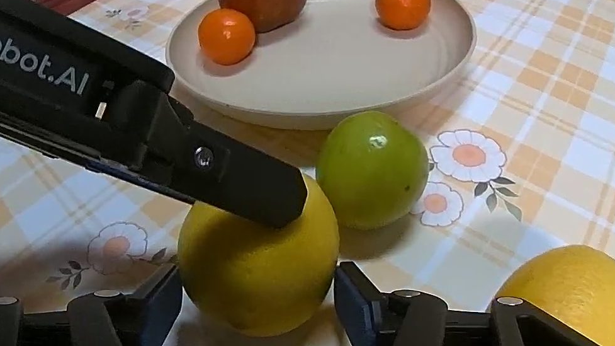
[request] Which way do you tap the green fruit located at (373, 166), right or left in this view, to open the gap between it and the lemon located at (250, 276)?
A: right B: left
[reply] A
[request] When pixel columns are numbered from the left, which object has the smaller column index, the lemon or the green fruit located at (373, 166)?
A: the lemon B: the green fruit
[reply] A
[request] Raising the minimum range of a depth filter until one of the lemon or the orange located at (226, 34) is dropped, which goes first?
A: the lemon B: the orange
[reply] A
[request] If a ripple spread out evenly in all directions from the camera, which object would it pass first, the orange located at (226, 34) or the lemon?
A: the orange B: the lemon
[reply] B
